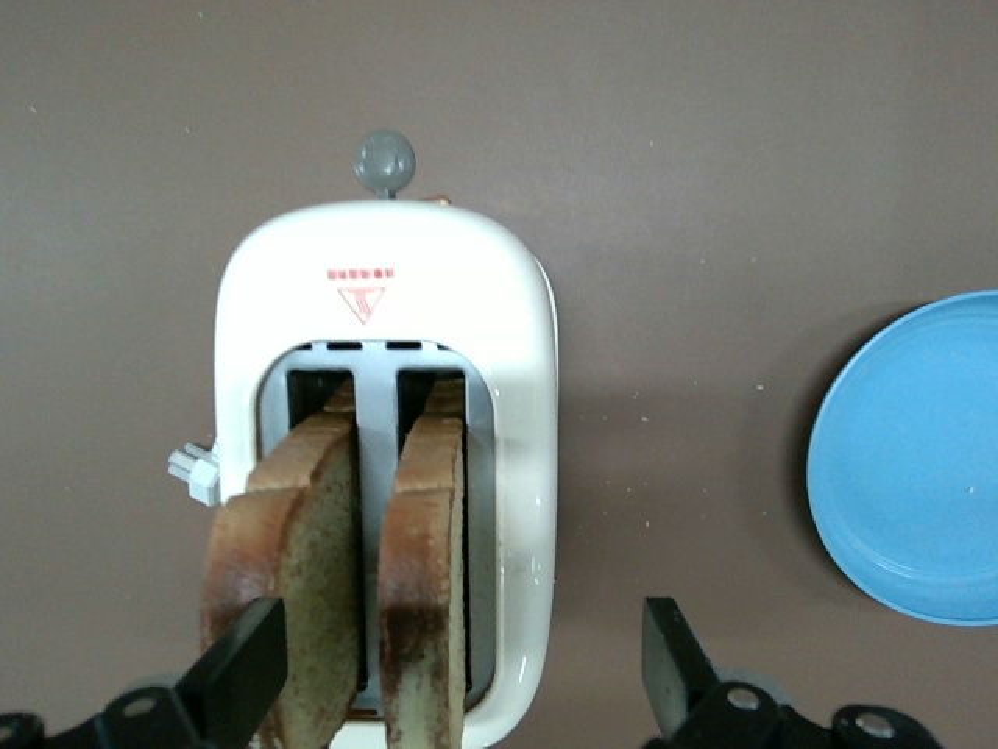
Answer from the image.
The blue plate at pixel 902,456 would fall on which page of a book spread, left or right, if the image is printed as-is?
Right
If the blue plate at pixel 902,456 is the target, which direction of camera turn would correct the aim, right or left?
Right
